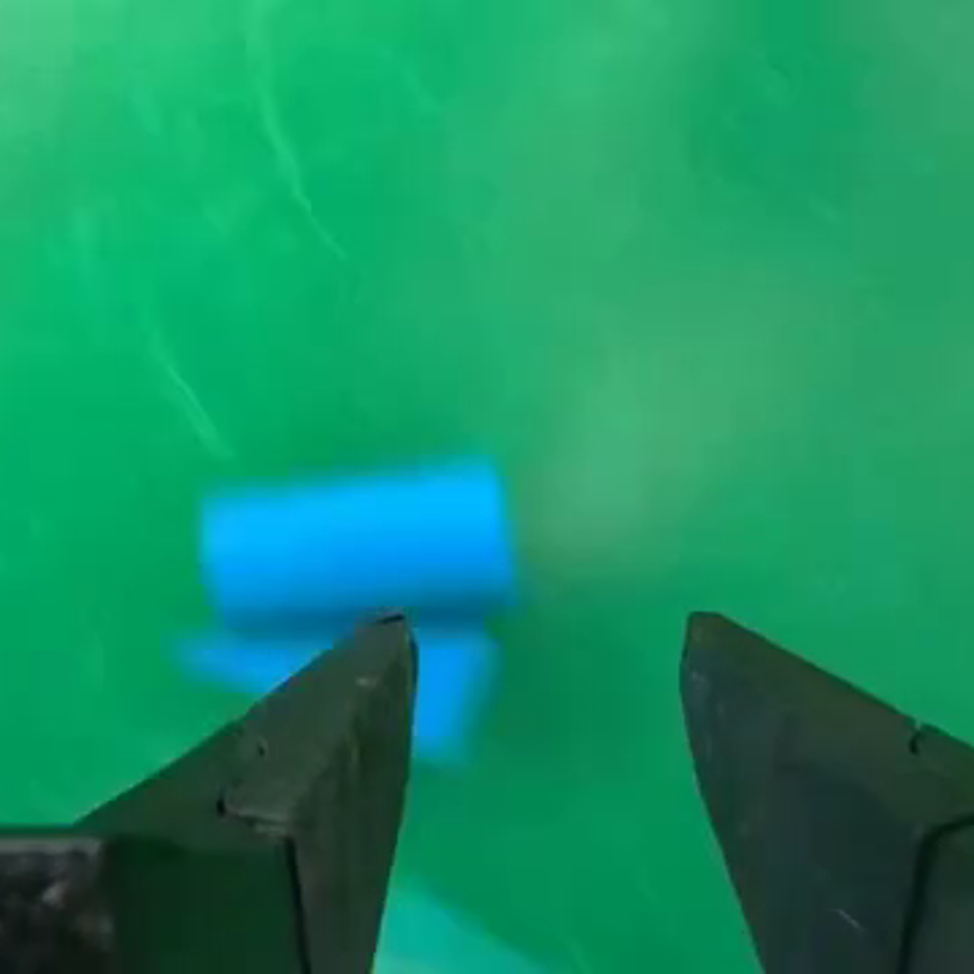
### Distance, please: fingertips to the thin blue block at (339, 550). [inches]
3.8

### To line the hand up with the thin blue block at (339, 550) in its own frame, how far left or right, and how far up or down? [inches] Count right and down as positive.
[-1.6, 0.9]

